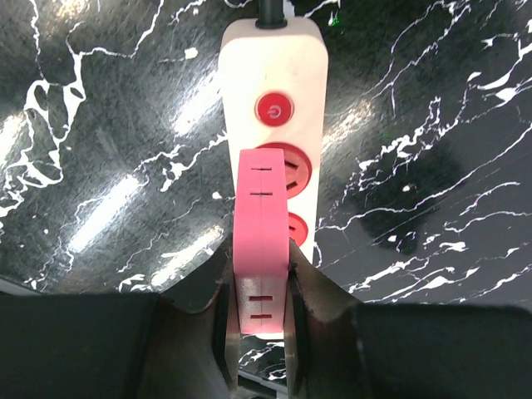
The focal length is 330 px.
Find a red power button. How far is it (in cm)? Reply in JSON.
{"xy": [274, 105], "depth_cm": 14.3}
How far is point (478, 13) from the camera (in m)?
0.148
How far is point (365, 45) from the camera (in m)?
0.156
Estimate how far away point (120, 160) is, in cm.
19.7
